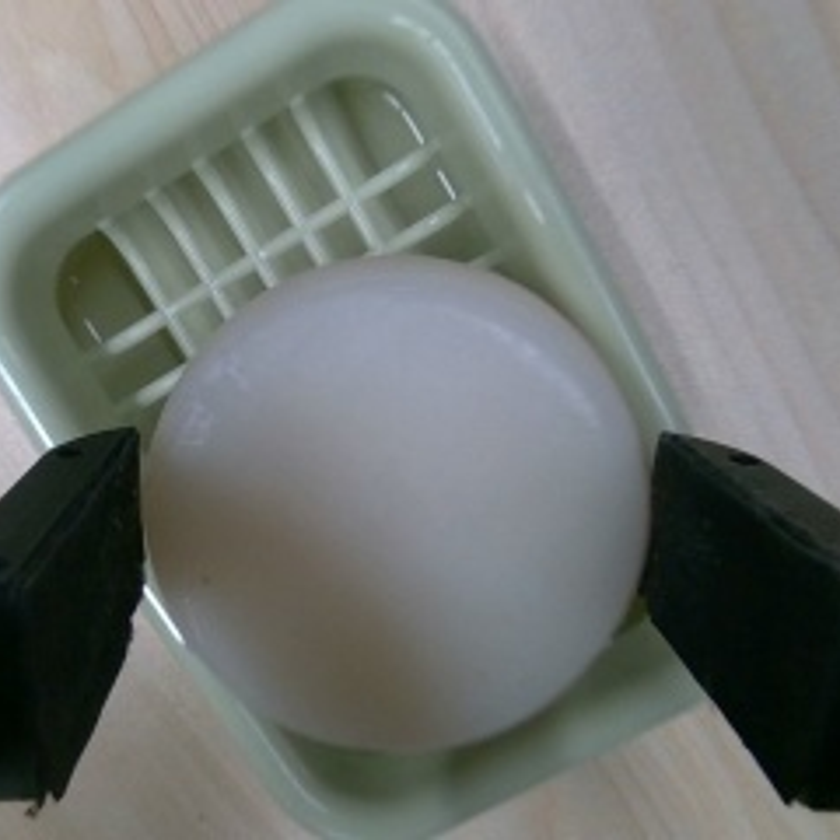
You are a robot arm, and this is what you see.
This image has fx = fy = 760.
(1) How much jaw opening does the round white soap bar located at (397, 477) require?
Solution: 2.0in
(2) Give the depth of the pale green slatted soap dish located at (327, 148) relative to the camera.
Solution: 4.6in
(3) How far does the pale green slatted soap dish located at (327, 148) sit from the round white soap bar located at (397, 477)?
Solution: 2.5in
